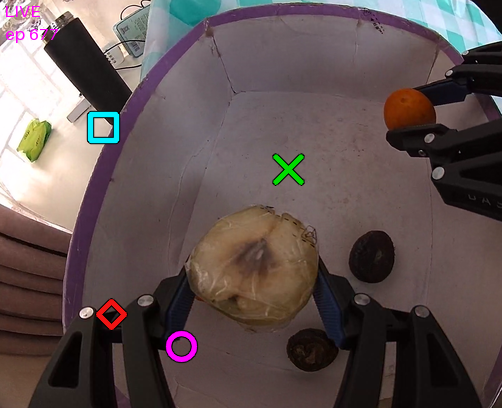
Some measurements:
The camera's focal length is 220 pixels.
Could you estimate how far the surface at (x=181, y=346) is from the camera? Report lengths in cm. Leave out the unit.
16.7
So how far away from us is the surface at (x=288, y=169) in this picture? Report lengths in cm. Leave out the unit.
20.8
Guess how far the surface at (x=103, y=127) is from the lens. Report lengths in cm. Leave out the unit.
31.1
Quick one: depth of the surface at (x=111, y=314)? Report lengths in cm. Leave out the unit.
6.7
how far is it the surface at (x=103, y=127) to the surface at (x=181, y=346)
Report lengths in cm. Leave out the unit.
37.2
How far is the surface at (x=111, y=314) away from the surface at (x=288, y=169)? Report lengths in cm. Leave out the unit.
18.8
